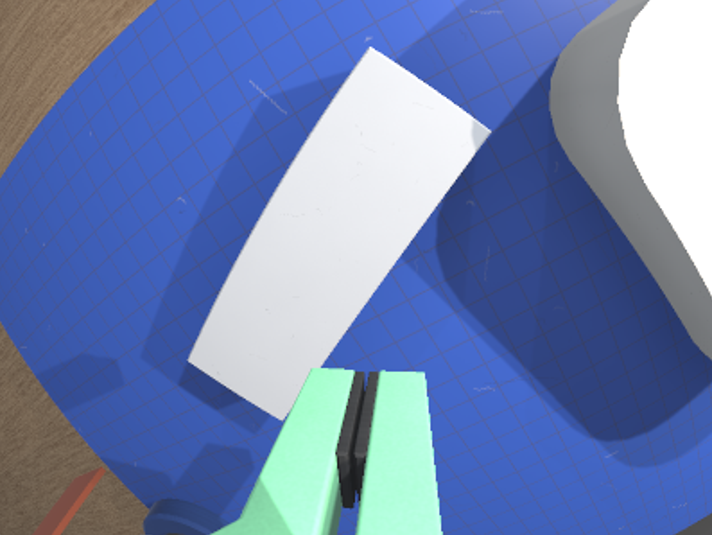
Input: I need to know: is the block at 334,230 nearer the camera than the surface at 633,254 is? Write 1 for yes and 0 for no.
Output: 1
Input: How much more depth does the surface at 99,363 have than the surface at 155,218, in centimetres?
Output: 4.0 cm.
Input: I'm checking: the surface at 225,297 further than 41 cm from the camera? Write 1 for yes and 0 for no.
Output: 0
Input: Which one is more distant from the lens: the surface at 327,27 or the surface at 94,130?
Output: The surface at 94,130.
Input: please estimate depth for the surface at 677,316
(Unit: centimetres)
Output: 19.2 cm.
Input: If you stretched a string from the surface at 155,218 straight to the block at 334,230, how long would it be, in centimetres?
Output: 11.3 cm.
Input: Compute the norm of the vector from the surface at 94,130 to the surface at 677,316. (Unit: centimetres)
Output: 33.8 cm.
